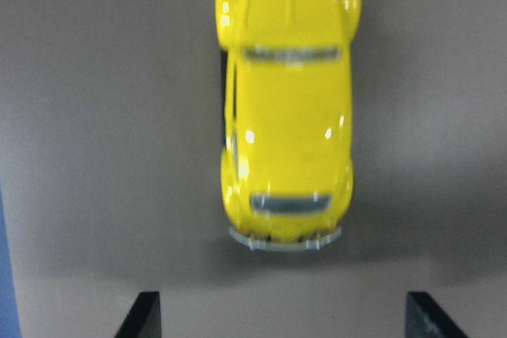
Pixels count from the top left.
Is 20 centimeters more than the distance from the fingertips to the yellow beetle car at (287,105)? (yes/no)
Yes.
